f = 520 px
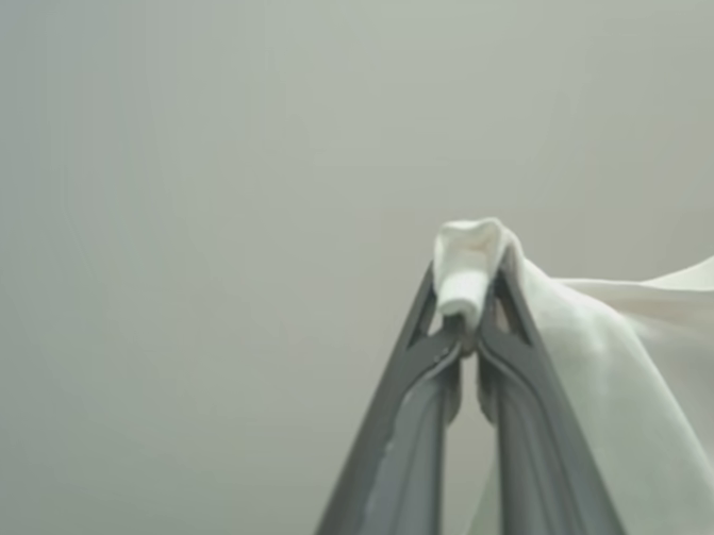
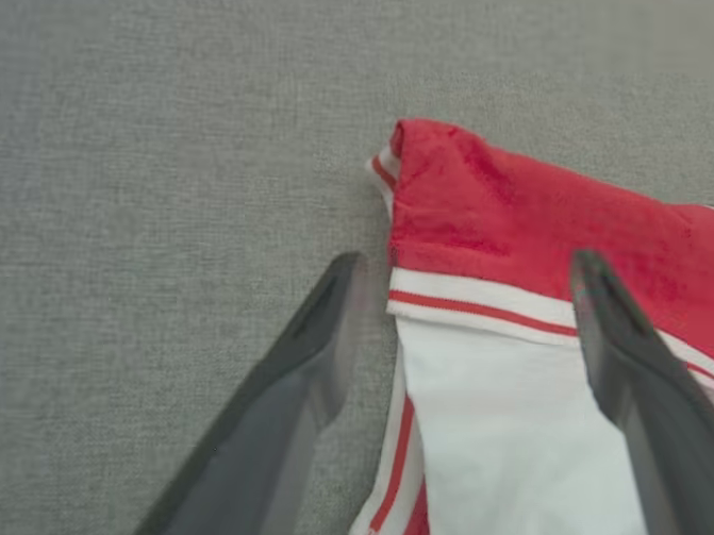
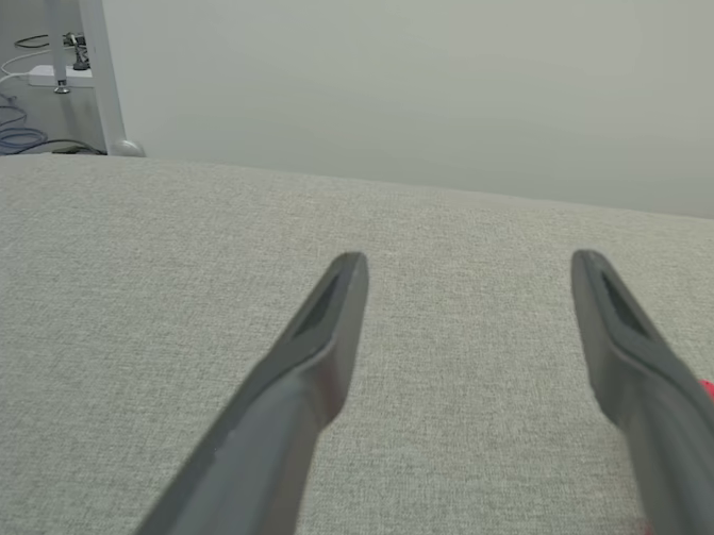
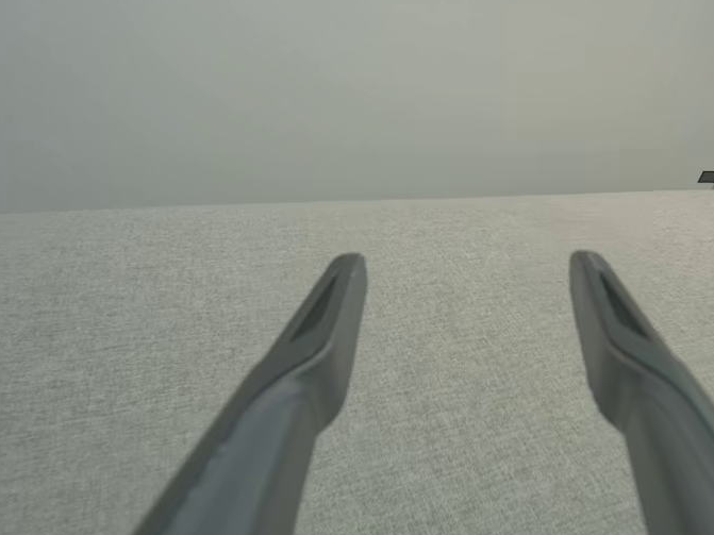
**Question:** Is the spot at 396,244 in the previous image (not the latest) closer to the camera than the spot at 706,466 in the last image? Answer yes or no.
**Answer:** no

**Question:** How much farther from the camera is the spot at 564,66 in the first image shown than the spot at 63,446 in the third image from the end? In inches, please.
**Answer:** 17.5

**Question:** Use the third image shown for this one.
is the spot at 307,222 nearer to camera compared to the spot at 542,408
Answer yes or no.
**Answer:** no

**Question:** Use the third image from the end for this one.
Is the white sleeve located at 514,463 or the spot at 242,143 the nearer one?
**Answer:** white sleeve located at 514,463

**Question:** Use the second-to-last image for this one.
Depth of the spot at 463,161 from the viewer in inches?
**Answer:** 26.4

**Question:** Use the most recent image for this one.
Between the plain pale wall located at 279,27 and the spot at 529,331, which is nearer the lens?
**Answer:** spot at 529,331

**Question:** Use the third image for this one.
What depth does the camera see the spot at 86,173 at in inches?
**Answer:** 17.3

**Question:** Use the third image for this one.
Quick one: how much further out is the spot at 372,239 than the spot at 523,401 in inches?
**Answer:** 4.4

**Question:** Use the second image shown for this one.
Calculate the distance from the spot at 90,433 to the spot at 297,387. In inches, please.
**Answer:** 4.6

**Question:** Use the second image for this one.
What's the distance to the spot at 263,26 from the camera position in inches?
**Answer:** 9.3

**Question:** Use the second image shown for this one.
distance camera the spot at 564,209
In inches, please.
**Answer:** 7.3

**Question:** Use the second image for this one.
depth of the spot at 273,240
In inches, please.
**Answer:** 7.7

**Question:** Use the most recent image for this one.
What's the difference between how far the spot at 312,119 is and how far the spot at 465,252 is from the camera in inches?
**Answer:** 9.2

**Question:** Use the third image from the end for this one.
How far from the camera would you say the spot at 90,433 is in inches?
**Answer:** 6.6

